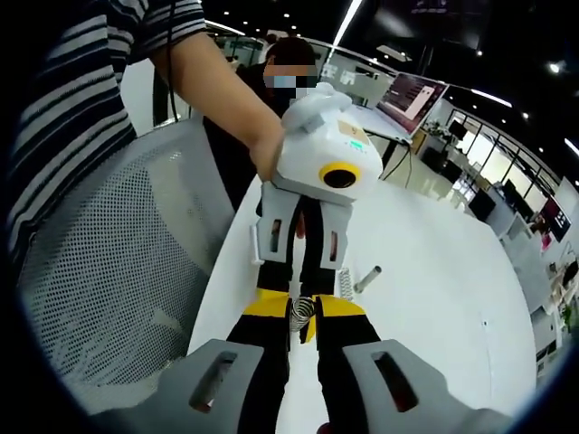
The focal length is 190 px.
**The spot at pixel (233, 273) further away than the spot at pixel (218, 247)? True or false?**
false

**how far the spot at pixel (218, 247) from the spot at pixel (233, 273)**
about 0.063 metres

**How much distance separates the camera from the spot at pixel (402, 343)?**
about 0.203 metres

**What's the camera's distance to the spot at pixel (221, 236)?**
about 0.288 metres

**camera to the spot at pixel (277, 313) distance pls**
about 0.086 metres

**the depth at the spot at pixel (390, 329)?**
about 0.219 metres

